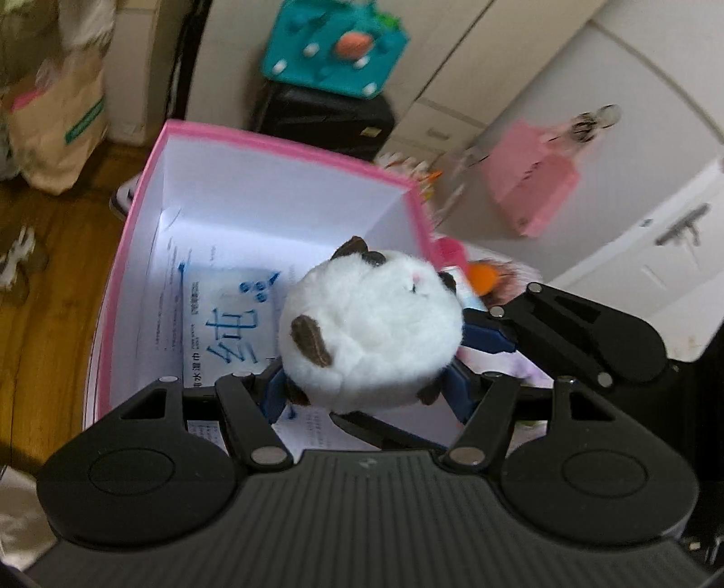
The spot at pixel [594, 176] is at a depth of 74.5 cm.
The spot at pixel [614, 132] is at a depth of 68.0 cm.
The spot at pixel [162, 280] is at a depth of 22.7 cm.
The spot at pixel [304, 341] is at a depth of 10.3 cm.
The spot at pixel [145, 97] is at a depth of 79.2 cm.
